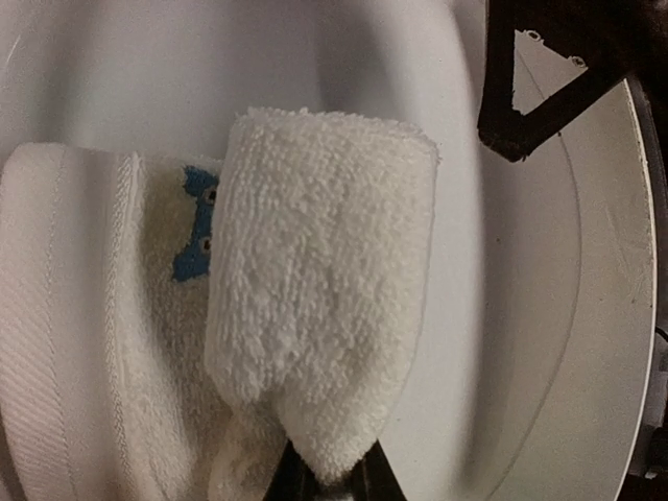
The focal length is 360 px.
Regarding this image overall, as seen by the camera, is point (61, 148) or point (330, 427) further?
point (61, 148)

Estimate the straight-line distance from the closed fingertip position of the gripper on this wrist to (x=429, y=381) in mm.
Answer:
75

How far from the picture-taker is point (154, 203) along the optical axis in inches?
3.95

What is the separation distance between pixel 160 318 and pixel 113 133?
0.062m

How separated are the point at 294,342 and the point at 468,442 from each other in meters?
0.150

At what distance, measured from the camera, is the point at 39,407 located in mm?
78

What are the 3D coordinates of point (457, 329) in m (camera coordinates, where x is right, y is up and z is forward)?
(0.064, -0.037, 0.162)

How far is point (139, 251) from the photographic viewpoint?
3.89 inches

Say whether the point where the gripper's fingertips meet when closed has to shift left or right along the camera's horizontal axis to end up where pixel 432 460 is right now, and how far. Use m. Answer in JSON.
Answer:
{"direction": "right", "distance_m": 0.051}

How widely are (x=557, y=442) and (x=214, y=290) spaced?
17.1 cm

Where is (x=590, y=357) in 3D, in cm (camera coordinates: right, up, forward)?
(12.4, -4.9, 13.0)

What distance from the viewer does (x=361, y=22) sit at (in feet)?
0.490

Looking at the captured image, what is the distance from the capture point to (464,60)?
0.601ft

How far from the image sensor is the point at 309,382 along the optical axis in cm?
7.0

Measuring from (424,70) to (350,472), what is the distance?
7.02 inches

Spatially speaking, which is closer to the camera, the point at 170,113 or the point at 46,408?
the point at 46,408

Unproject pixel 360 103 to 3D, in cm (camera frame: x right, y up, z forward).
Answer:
(1.5, 6.3, 14.4)

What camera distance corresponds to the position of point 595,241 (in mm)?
137

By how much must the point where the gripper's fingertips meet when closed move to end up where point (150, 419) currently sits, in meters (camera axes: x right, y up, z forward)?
(-0.058, 0.000, 0.005)

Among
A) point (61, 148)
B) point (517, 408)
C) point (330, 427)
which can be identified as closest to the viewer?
point (330, 427)

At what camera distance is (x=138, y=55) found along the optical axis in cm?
10.2

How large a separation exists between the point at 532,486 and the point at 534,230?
132 millimetres

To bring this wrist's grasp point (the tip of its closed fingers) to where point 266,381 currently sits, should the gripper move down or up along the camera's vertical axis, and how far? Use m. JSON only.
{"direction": "up", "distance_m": 0.027}

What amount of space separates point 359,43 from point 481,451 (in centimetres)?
21.7

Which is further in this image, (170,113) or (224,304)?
(170,113)

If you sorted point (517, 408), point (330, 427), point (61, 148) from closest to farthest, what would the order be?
1. point (330, 427)
2. point (61, 148)
3. point (517, 408)

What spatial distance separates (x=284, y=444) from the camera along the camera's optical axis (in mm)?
75
